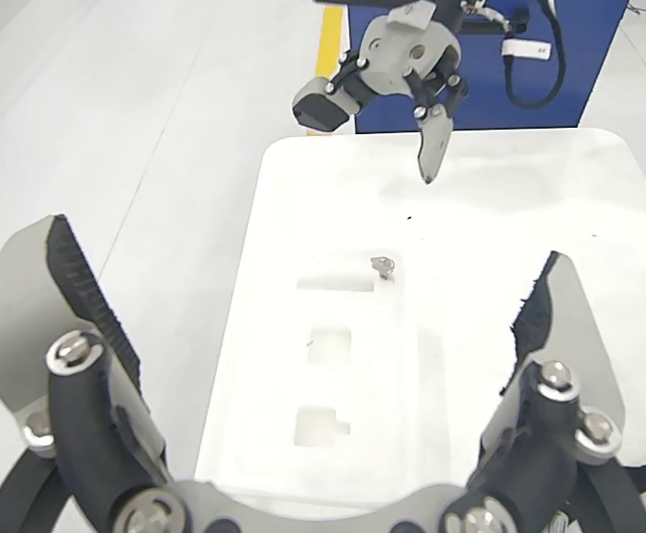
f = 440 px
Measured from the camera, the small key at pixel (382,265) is 56.1 cm away.
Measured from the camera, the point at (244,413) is 47.5 cm away.
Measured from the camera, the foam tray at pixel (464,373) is 51.0 cm away.
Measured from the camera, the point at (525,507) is 6.7 cm away.
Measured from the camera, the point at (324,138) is 77.0 cm away.
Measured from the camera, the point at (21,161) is 177.1 cm away.
